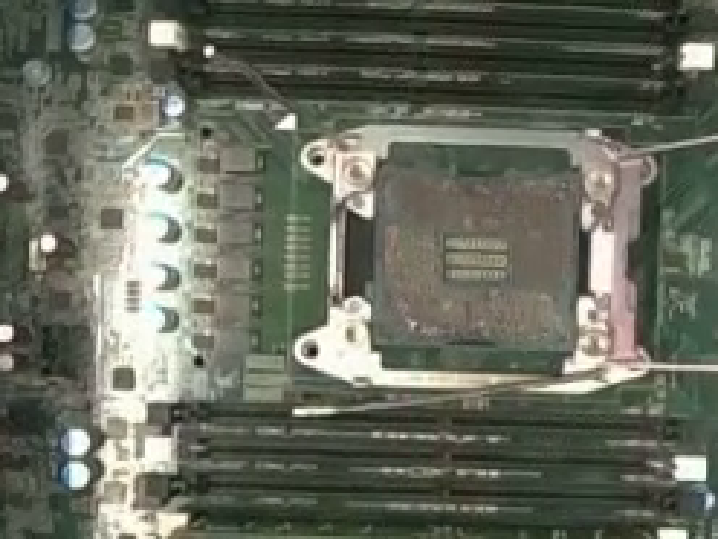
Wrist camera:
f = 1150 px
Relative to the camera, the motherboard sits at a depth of 33.4 centimetres.
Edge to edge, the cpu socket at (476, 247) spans 8.7 centimetres.
